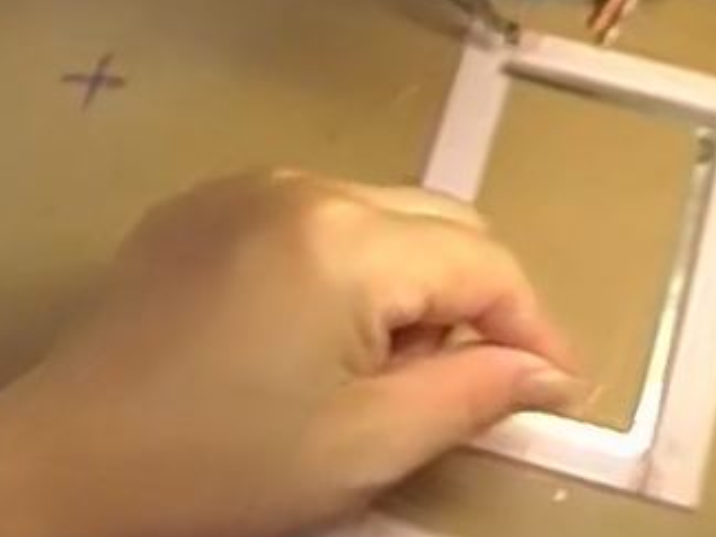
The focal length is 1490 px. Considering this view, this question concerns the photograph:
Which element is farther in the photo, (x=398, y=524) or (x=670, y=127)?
(x=670, y=127)

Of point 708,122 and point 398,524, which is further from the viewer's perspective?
point 708,122

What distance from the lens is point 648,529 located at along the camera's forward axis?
15.21 inches

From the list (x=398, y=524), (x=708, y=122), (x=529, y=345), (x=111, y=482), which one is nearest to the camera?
(x=111, y=482)

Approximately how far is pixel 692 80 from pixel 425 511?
150 millimetres

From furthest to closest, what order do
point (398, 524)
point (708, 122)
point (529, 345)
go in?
point (708, 122)
point (398, 524)
point (529, 345)

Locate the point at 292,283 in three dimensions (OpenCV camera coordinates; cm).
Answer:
(-1.3, 0.3, 29.9)

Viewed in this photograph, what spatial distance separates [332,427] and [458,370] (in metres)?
0.036

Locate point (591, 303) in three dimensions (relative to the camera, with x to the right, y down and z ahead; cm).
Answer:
(6.4, 1.0, 41.0)

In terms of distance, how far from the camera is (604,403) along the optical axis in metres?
0.400

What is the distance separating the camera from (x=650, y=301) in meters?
0.410

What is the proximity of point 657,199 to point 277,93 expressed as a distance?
0.376 feet

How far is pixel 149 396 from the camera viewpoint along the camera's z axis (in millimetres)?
298

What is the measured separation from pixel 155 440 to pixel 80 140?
0.158 m

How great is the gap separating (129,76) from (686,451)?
7.58 inches

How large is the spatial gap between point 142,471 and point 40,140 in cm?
16.1

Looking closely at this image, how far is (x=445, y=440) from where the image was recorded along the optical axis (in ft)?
1.071

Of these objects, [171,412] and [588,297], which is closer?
[171,412]

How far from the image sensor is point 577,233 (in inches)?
16.43

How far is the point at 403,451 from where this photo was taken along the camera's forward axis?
0.319 metres

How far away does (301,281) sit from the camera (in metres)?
0.300

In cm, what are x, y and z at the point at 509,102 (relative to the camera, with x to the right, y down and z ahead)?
(4.4, -4.8, 42.9)

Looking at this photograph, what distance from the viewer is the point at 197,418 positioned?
0.297 meters
